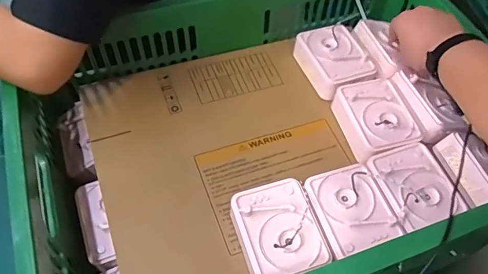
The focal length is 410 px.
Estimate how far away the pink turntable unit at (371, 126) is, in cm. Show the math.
Edge pixels: (355, 83), (388, 149)
Actual size: about 11.5 cm
Apparent size = sqrt((388 - 355)^2 + (149 - 83)^2) = 74 px
Distance from the camera = focal length * actual size / apparent size = 410 * 11.5 / 74 = 63.7 cm
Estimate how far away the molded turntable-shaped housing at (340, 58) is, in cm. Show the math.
Edge pixels: (296, 36), (334, 95)
Actual size: about 11.8 cm
Apparent size = sqrt((334 - 296)^2 + (95 - 36)^2) = 70 px
Distance from the camera = focal length * actual size / apparent size = 410 * 11.8 / 70 = 69.1 cm
